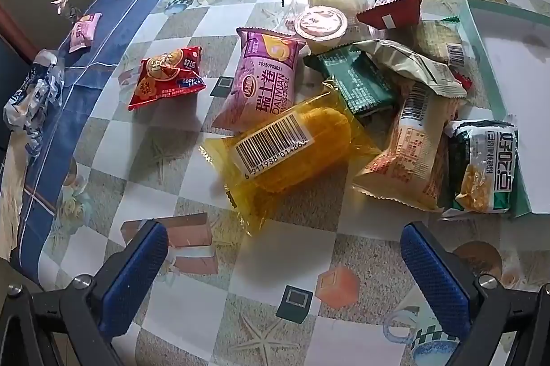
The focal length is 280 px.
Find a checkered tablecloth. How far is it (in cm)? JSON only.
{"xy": [292, 365], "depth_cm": 14.6}
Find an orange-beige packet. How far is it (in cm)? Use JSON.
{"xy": [413, 159], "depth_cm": 16.2}
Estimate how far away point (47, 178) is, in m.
0.269
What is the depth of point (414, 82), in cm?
18.6
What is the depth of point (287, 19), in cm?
27.2
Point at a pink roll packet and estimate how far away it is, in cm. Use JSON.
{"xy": [259, 78], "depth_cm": 20.9}
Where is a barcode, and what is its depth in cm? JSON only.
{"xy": [288, 146], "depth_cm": 17.3}
